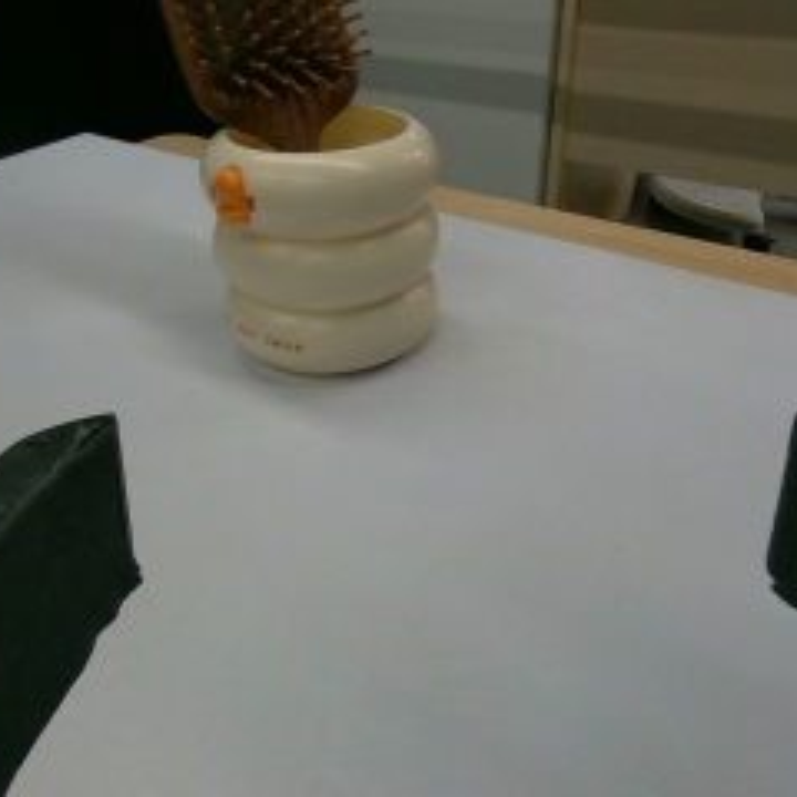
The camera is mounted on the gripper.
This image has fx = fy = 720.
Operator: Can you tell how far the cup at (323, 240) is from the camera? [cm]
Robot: approximately 28.8 cm
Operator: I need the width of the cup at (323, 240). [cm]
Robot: approximately 9.4 cm
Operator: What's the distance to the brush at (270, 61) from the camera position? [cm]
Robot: approximately 29.6 cm
